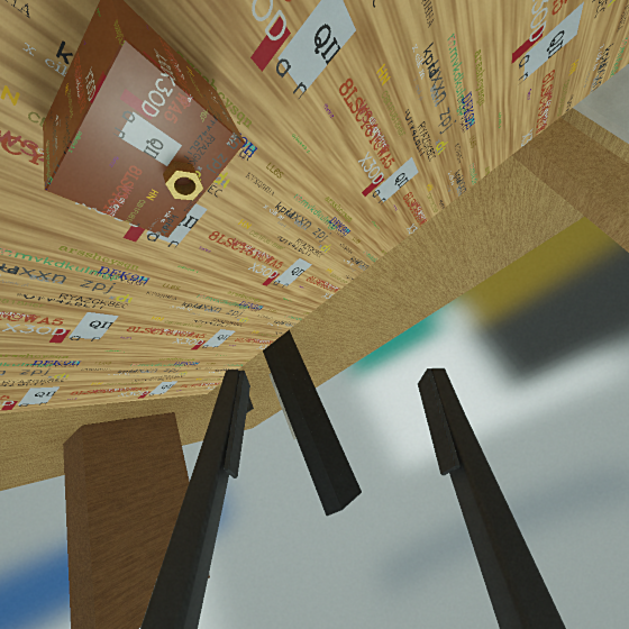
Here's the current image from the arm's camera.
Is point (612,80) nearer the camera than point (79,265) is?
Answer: no
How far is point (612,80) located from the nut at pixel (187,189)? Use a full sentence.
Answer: The nut at pixel (187,189) lies at a distance from point (612,80) of about 134.9 cm.
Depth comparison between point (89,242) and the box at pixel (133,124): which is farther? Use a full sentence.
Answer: In this photo, of point (89,242) and the box at pixel (133,124), the more distant one is point (89,242).
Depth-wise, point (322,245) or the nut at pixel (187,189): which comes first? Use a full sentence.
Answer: Weighing point (322,245) against the nut at pixel (187,189) for camera distance, the nearer is the nut at pixel (187,189).
